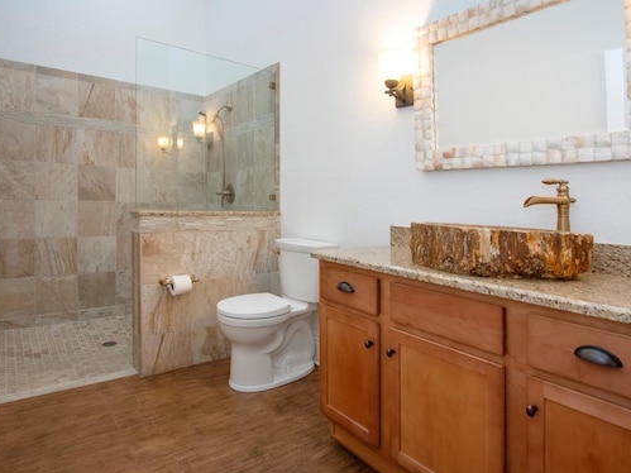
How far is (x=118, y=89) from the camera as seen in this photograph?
3624 millimetres

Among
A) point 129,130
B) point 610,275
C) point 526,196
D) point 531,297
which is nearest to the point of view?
point 531,297

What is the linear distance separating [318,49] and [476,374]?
2.19 meters

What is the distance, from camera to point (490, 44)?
5.62 ft

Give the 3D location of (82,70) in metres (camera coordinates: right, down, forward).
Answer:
(-2.01, -1.44, 3.45)

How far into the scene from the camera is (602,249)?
1.41m

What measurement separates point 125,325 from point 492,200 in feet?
10.1

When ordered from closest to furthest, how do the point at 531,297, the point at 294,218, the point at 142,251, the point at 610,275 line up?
1. the point at 531,297
2. the point at 610,275
3. the point at 142,251
4. the point at 294,218

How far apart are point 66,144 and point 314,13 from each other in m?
2.34

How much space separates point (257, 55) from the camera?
323 cm

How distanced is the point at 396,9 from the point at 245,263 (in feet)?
6.08

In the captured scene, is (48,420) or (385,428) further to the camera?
(48,420)

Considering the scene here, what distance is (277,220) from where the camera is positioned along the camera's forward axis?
3.05 m

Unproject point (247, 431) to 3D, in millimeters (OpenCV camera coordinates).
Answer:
(-323, 918, 1924)

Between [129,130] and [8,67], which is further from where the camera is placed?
[129,130]

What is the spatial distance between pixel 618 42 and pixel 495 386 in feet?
3.93

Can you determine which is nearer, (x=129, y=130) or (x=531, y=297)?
(x=531, y=297)

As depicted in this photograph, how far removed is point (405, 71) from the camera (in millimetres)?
1998

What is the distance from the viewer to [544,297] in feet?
3.35

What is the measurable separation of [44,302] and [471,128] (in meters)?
3.50

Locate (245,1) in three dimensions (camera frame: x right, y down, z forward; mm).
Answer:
(-587, -1973, 3369)

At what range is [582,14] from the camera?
4.75ft

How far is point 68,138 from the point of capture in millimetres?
3410
